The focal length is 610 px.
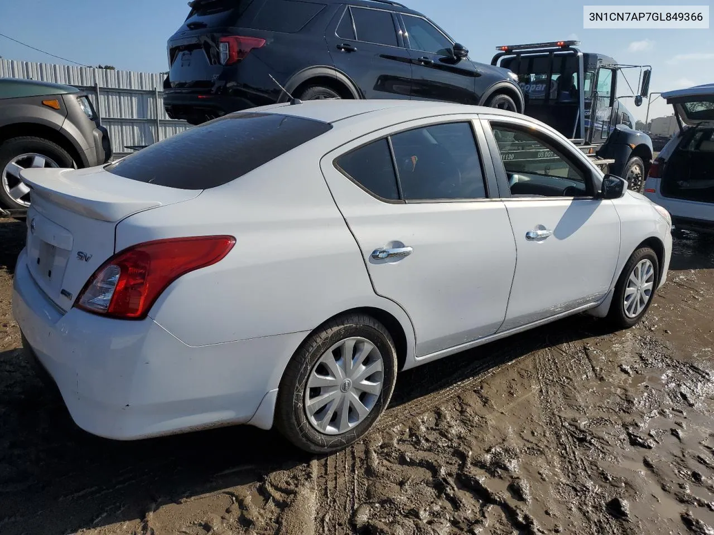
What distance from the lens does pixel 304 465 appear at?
2.79 metres

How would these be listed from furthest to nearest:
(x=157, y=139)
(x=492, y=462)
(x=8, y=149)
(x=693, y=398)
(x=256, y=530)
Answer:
(x=157, y=139) > (x=8, y=149) > (x=693, y=398) > (x=492, y=462) > (x=256, y=530)

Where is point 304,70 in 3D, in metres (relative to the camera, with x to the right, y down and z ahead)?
(-0.57, -2.12, 6.53)

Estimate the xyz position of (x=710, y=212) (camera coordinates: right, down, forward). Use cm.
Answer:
(420, -65, 722)

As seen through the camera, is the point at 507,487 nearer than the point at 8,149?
Yes

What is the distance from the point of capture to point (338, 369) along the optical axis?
8.93 ft

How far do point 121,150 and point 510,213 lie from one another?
14.0 meters

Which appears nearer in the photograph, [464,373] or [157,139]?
[464,373]

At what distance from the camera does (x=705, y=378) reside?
393cm

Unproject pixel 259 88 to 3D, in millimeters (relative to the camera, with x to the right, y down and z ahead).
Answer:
(-1011, -1858, 6309)

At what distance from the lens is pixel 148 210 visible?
2303 millimetres

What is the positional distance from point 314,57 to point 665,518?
5.58m

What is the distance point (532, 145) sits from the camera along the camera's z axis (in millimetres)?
4895

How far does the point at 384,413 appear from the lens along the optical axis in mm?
3271

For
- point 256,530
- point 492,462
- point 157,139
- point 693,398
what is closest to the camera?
point 256,530

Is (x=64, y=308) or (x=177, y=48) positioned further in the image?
(x=177, y=48)

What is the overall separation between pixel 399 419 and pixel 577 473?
0.90 m

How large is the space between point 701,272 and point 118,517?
21.5 feet

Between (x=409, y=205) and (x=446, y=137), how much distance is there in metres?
0.59

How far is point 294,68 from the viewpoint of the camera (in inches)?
256

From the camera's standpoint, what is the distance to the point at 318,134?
2.85m

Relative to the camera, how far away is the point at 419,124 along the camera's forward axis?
318 centimetres

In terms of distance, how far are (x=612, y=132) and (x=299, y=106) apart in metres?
9.31
